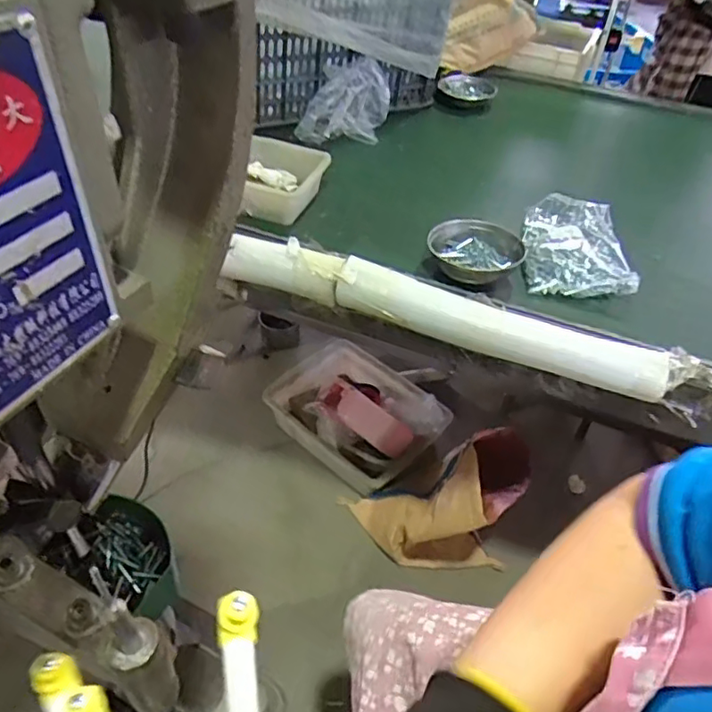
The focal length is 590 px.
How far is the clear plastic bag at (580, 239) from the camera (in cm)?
101.2
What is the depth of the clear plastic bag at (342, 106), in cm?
122.1
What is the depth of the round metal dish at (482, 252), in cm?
94.1
